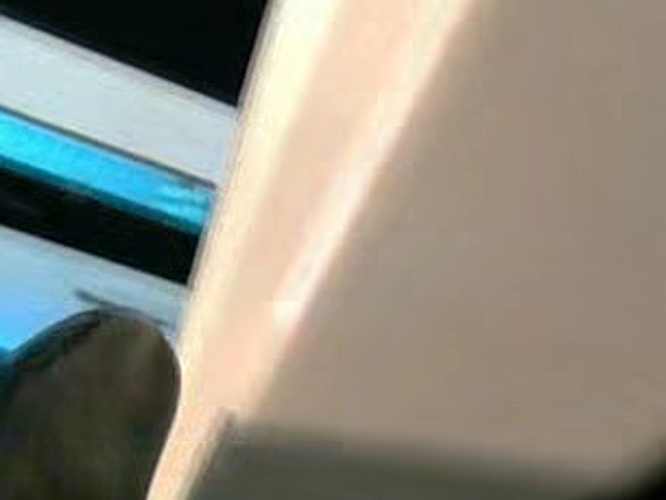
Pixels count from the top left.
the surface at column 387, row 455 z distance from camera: 8.1 centimeters
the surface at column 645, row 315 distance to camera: 6.5 centimeters
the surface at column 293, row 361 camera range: 7.4 centimeters
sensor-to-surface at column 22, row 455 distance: 6.9 centimeters
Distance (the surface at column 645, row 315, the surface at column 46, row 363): 5.0 centimeters
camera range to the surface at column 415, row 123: 5.7 centimeters
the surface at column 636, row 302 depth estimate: 6.4 centimeters
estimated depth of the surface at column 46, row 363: 7.8 centimeters
